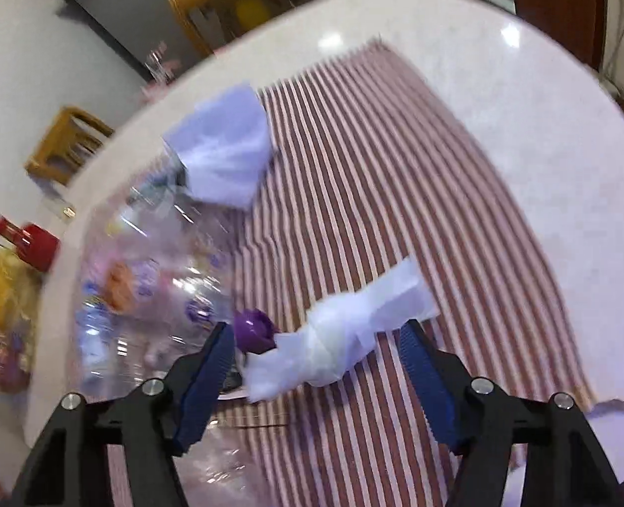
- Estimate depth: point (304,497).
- Close to 15.4 cm.
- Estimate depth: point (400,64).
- Close to 28.3 cm.
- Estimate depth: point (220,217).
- Close to 26.2 cm.
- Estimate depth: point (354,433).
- Close to 16.3 cm.
